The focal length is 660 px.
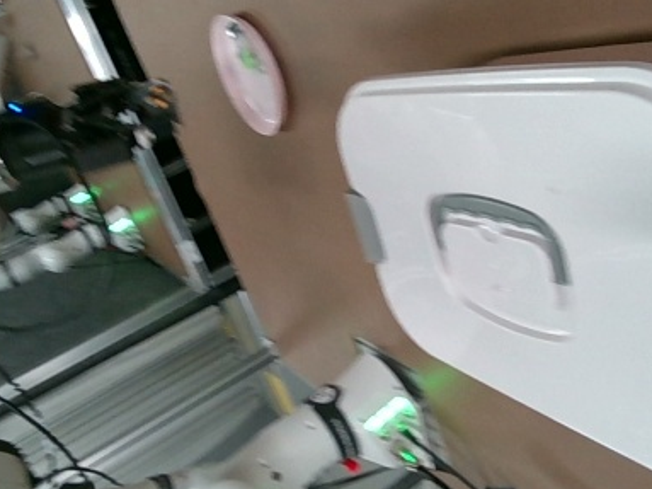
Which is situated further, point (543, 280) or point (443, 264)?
point (443, 264)

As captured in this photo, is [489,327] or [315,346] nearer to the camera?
[489,327]

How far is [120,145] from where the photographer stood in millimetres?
613

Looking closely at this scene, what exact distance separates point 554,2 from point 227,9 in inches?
24.11

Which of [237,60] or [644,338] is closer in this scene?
[644,338]

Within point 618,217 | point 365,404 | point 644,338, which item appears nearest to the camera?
point 618,217

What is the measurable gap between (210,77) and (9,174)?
0.65m

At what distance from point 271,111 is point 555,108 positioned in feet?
2.30

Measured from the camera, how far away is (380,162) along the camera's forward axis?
483 mm

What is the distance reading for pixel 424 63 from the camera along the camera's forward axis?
2.116 feet

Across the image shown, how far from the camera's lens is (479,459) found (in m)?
0.97

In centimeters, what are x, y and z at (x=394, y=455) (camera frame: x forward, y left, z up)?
(108.5, -11.3, -35.2)

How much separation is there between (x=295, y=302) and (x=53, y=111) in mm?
853

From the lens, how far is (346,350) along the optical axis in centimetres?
125.6

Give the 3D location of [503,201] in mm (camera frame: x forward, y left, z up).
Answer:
(385, -104, 25)

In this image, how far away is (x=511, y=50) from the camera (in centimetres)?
53.7

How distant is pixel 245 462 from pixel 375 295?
1.039 ft

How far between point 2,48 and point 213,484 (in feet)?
2.06

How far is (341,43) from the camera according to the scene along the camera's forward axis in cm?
75.7

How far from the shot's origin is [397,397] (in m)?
1.07

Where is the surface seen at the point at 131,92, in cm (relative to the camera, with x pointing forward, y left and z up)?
(61.6, 17.9, 14.0)

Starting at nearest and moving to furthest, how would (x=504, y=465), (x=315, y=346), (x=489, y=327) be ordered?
(x=489, y=327) < (x=504, y=465) < (x=315, y=346)

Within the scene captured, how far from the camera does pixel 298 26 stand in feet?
2.69
